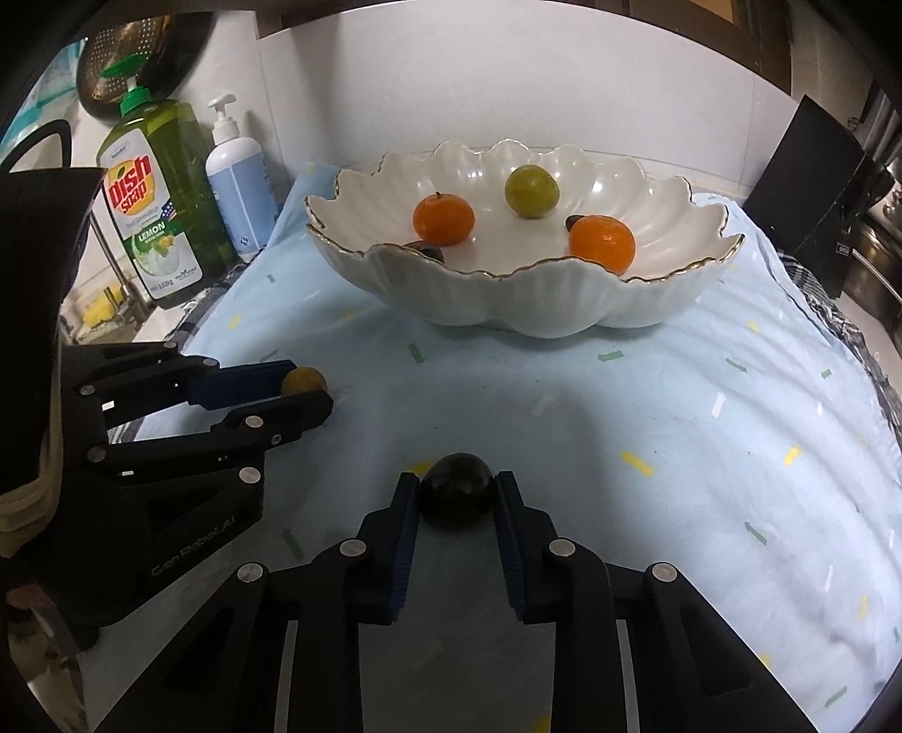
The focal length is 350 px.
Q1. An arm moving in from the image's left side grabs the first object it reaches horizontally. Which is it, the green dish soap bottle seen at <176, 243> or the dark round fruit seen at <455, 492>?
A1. the green dish soap bottle

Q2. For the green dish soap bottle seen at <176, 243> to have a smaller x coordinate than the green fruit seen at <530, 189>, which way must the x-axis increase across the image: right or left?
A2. right

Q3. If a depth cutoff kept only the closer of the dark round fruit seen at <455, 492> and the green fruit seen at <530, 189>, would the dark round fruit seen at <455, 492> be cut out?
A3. no

